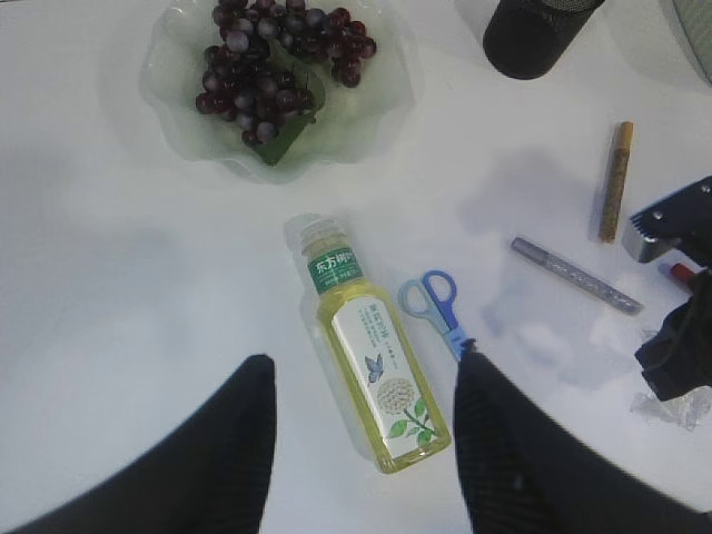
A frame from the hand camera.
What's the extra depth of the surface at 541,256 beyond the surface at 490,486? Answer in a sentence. From the camera, the surface at 541,256 is more distant than the surface at 490,486 by 409 millimetres.
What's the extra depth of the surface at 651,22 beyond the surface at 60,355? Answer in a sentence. From the camera, the surface at 651,22 is more distant than the surface at 60,355 by 146 millimetres.
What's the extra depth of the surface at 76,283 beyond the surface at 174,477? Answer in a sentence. From the camera, the surface at 76,283 is more distant than the surface at 174,477 by 396 millimetres.
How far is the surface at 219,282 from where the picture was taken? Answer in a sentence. The surface at 219,282 is at a depth of 481 millimetres.
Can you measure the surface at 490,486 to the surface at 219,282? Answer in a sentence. The straight-line distance between the surface at 490,486 and the surface at 219,282 is 412 millimetres.
